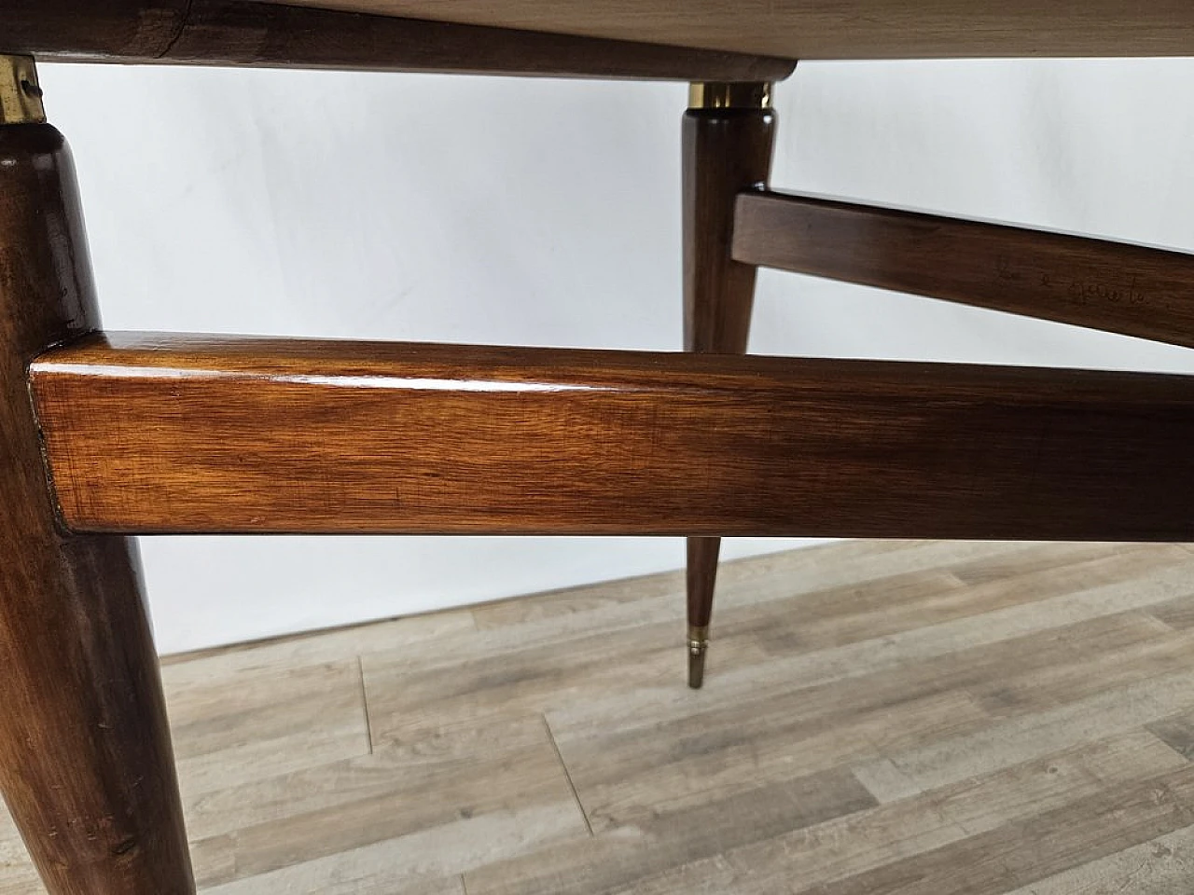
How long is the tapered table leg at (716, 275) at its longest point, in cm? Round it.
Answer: 64 cm
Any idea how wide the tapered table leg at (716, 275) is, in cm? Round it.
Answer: 7 cm
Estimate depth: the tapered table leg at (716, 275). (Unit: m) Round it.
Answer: 1.51 m
